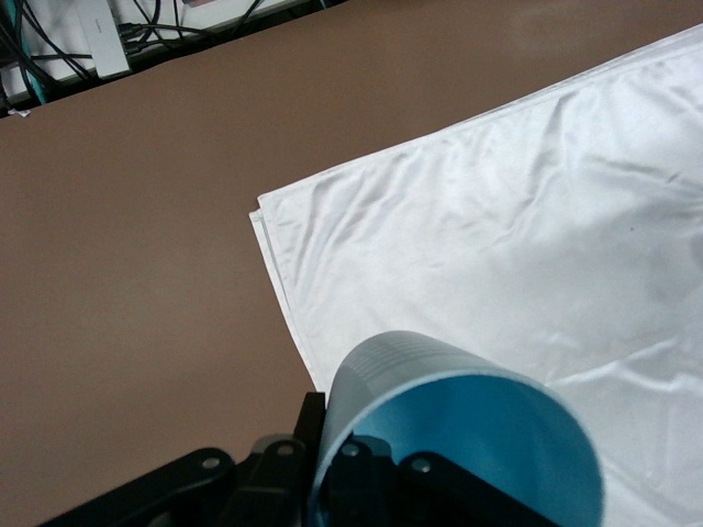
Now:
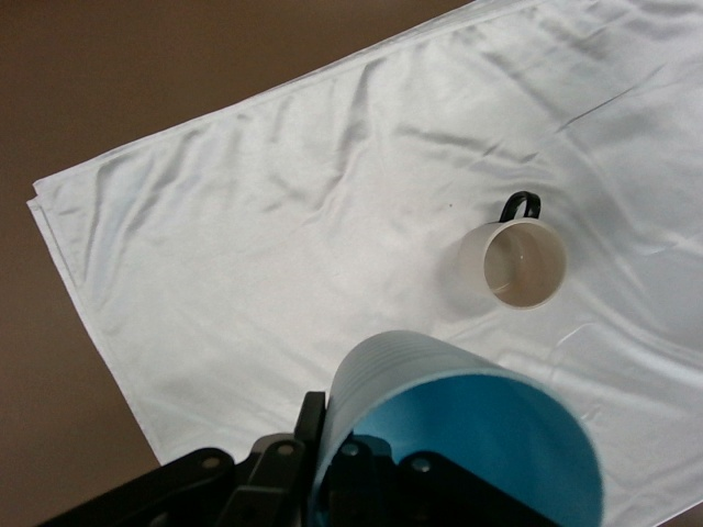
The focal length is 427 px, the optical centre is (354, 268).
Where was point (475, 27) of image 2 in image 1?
[663, 63]
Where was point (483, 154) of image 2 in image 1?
[666, 181]
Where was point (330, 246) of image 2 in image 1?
[517, 263]
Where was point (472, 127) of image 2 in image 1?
[656, 157]
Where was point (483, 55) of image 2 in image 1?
[670, 89]
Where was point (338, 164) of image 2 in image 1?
[530, 187]
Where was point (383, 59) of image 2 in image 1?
[576, 92]
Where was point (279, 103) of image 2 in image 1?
[479, 131]
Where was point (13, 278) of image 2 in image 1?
[232, 281]
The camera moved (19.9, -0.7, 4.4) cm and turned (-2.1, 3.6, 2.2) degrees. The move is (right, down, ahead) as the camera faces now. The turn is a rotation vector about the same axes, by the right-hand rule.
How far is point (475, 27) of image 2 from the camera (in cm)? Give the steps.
Match in image 1: (663, 63)
Lens distortion: small
With the camera's turn undone = (663, 63) rotated by (2.1, -3.6, -2.2) degrees = (621, 41)
Disparity in x = 621 - 475 = 146 px
Pixels from centre = 621 - 354 = 267 px
Depth = (focal length * move right - pixels from centre * move ahead) / disparity = (427 * 19.9 - 267 * 4.4) / 146 = (8497.3 - 1174.8) / 146 = 7322.5 / 146 = 50.2 cm
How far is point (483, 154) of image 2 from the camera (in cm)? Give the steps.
Match in image 1: (666, 181)
Lens distortion: small
With the camera's turn undone = (666, 181) rotated by (2.1, -3.6, -2.2) degrees = (625, 158)
Disparity in x = 625 - 483 = 142 px
Pixels from centre = 625 - 354 = 271 px
Depth = (focal length * move right - pixels from centre * move ahead) / disparity = (427 * 19.9 - 271 * 4.4) / 142 = (8497.3 - 1192.4) / 142 = 7304.9 / 142 = 51.4 cm
